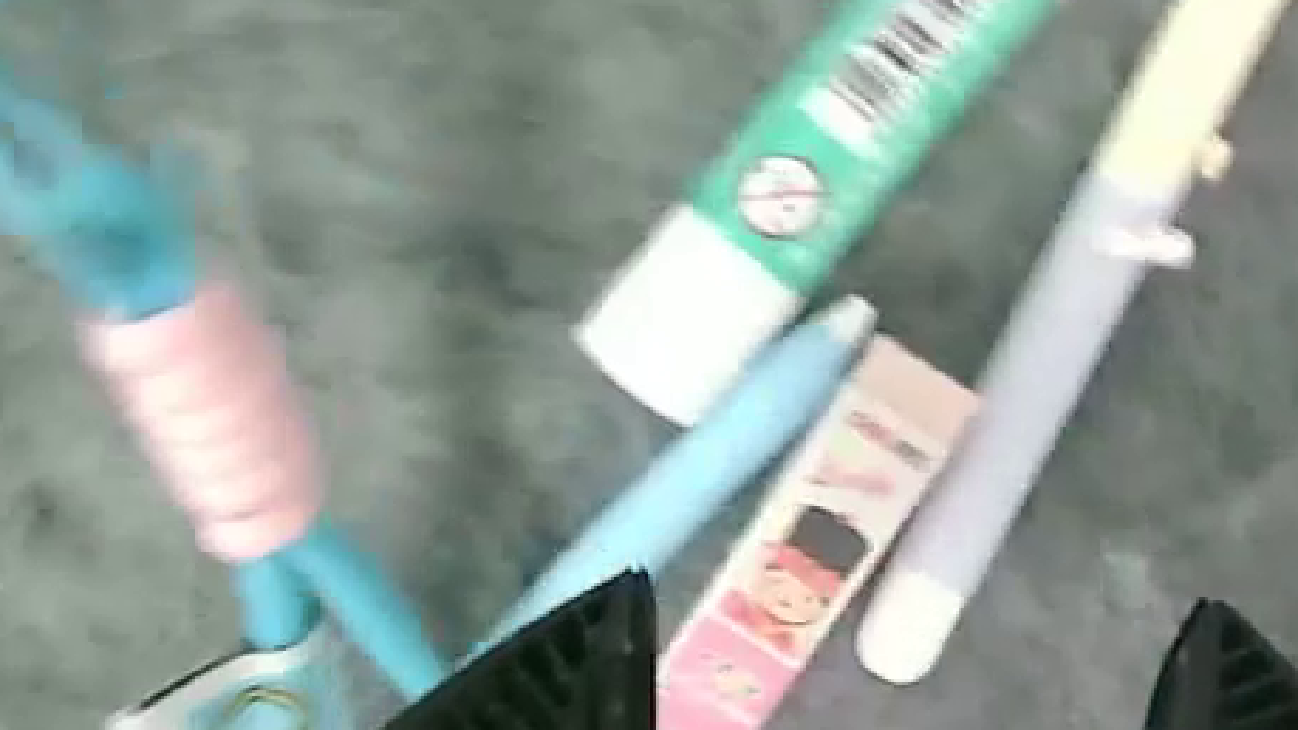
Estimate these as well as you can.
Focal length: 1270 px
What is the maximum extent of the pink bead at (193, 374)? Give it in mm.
29
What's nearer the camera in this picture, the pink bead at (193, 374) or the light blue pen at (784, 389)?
pink bead
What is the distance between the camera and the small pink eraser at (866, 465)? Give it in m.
0.164
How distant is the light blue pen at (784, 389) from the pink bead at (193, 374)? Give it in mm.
70
